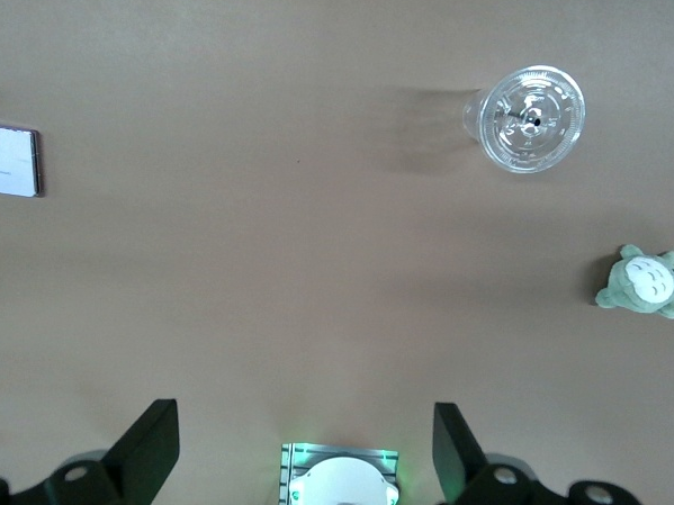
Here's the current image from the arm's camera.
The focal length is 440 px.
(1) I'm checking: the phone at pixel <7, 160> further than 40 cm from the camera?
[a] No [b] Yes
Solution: [b] Yes
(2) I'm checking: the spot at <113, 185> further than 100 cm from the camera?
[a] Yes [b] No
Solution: [b] No
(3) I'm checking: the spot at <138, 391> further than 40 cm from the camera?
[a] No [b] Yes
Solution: [b] Yes
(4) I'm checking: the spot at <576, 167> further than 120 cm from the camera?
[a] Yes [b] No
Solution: [b] No
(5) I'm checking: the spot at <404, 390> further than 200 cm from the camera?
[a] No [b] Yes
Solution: [a] No
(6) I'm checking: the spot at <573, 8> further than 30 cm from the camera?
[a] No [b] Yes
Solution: [b] Yes
